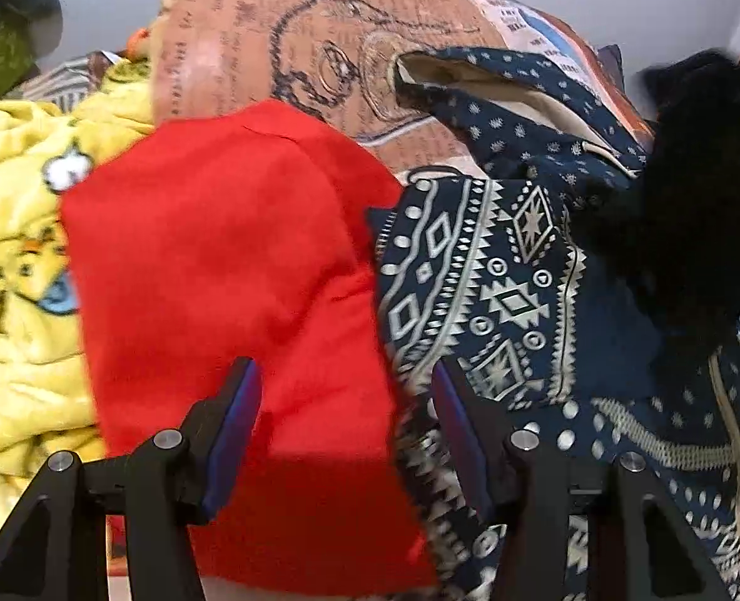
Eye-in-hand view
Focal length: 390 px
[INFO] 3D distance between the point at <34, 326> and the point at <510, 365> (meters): 0.253
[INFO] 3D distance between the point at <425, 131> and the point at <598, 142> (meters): 0.167
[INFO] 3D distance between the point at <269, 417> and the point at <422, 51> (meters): 0.360
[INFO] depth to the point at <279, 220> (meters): 0.200
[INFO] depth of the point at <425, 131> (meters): 0.335
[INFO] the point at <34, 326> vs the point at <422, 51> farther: point at <422, 51>
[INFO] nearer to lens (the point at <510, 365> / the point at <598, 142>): point at <510, 365>
